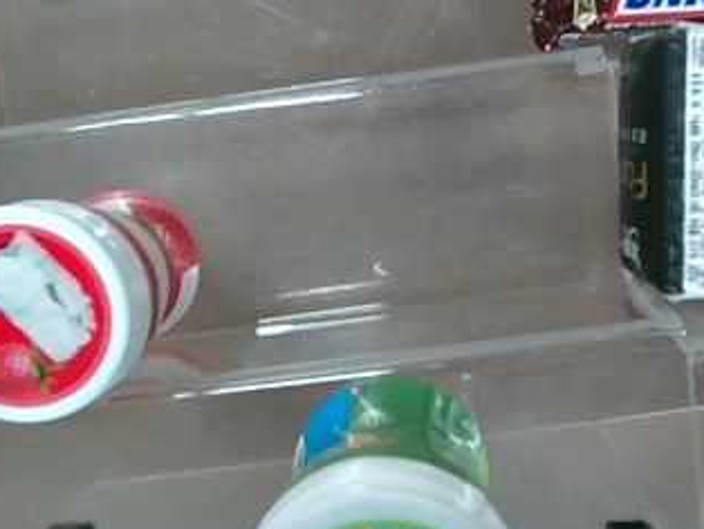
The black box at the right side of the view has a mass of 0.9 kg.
The spot at column 628, row 462 and the spot at column 422, row 99: which is further from the camera? Answer in a sentence. Of the spot at column 628, row 462 and the spot at column 422, row 99, the more distant from the viewpoint is the spot at column 422, row 99.
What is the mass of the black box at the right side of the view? 0.9 kg
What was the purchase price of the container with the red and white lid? The price cannot be determined from the photo.
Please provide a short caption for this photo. Packaged items around a clear tray
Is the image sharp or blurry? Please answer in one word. Blurry
Give me the range from the camera to the red gum @ column 39, row 308. Answer in a sentence. The distance between the lens and the red gum @ column 39, row 308 is 21.3 cm.
